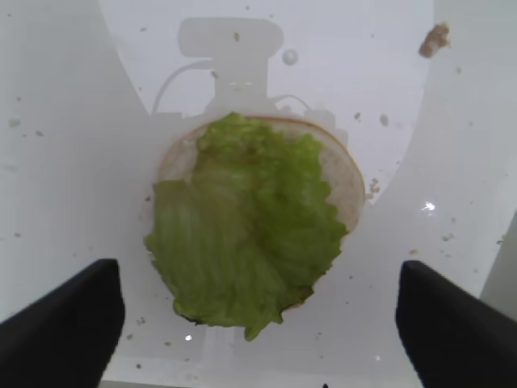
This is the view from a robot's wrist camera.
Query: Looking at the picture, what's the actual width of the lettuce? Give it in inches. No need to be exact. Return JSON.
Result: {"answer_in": 4}
